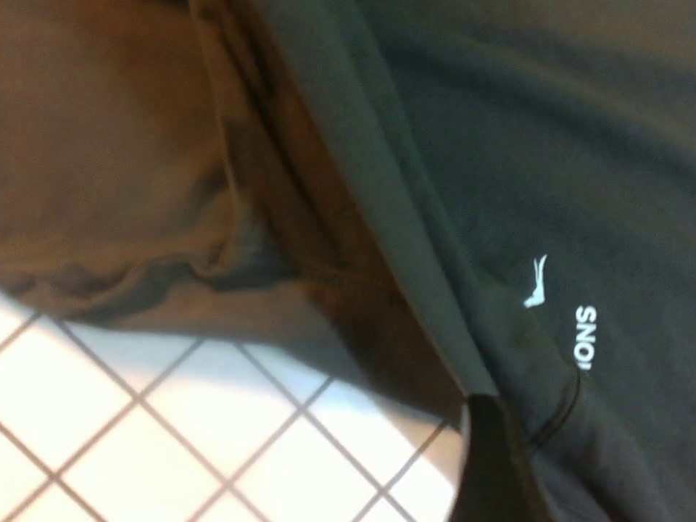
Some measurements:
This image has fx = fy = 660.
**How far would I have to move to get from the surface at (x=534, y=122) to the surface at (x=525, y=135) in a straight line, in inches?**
They're about 0.3 inches apart.

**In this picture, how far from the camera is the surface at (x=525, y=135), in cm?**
Around 29.7 centimetres.

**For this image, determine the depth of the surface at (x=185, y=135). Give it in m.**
Around 0.269 metres.

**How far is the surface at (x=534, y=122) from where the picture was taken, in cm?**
The surface at (x=534, y=122) sits about 29.8 centimetres away.

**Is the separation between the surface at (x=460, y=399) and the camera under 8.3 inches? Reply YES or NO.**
NO

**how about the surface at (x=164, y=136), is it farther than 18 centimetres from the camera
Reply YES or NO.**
YES

